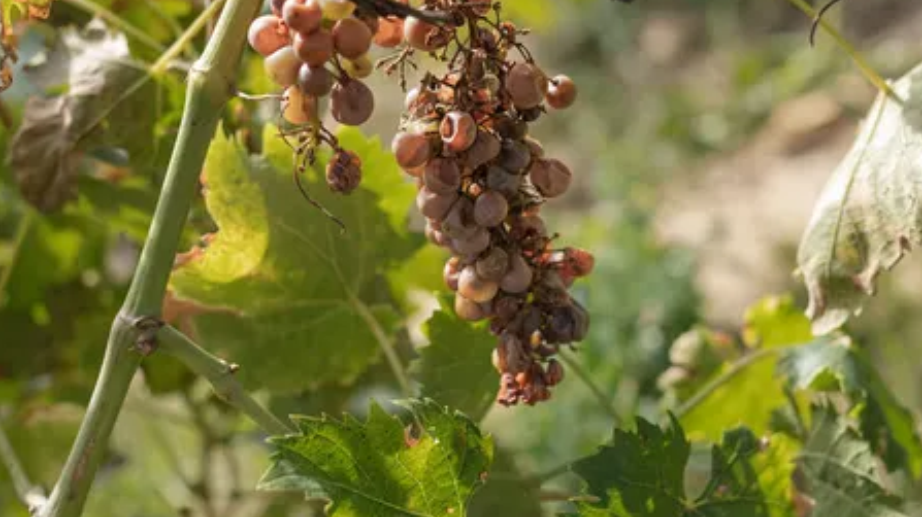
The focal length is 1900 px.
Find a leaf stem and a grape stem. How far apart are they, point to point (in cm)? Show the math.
Leaf stem: at (811, 13), depth ≈ 61.9 cm
Grape stem: at (217, 377), depth ≈ 57.0 cm
Gap across the image ≈ 21.6 cm
Depth gap = 61.9 − 57.0 = 4.9 cm
Total distance = √(gap across the image² + depth gap²) = √(21.6² + 4.9²) = 22.1 cm
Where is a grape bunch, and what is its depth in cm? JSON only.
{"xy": [444, 136], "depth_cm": 54.5}
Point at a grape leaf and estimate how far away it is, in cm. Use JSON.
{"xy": [894, 184], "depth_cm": 62.1}
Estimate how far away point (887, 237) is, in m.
0.61
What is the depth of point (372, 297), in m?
0.70
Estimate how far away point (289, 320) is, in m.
0.68
